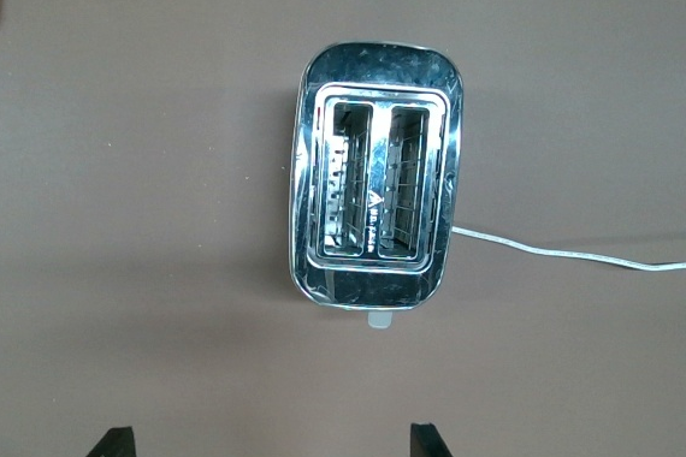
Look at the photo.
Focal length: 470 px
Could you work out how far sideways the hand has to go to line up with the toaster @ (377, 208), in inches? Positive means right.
3.2
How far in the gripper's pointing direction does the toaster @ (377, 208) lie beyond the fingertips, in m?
0.281
